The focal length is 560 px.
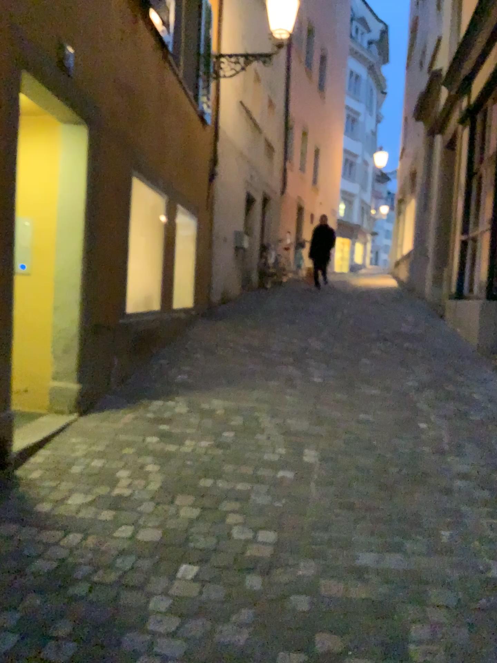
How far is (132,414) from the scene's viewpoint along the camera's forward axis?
3822mm

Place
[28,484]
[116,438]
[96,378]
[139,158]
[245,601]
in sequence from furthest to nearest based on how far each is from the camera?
[139,158] > [96,378] > [116,438] > [28,484] > [245,601]

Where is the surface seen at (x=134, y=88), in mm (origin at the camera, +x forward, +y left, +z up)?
(4465, 905, 1892)

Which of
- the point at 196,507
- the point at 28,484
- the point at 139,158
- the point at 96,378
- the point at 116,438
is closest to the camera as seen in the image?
the point at 196,507

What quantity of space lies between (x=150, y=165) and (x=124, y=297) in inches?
50.9

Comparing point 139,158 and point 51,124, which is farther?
point 139,158

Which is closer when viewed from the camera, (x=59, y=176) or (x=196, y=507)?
(x=196, y=507)

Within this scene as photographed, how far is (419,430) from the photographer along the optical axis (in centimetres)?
352

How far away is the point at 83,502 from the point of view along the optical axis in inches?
99.9

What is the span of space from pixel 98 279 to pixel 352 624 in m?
2.92

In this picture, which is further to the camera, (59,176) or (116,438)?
(59,176)

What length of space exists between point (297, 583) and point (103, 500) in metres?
1.02

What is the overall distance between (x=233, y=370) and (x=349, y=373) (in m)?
1.03

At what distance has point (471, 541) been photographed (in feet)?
7.43

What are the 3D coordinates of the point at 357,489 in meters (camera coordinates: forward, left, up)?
(2.72, -0.54, -0.81)

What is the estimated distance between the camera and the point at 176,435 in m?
3.43

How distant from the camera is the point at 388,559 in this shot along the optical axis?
2.14m

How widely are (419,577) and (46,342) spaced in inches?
101

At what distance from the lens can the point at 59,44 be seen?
3.17 meters

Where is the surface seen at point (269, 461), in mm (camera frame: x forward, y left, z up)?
(3045, -119, -747)

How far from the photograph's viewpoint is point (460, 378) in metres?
4.82

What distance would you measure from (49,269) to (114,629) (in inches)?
98.6

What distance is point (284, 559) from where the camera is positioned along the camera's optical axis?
7.02 ft
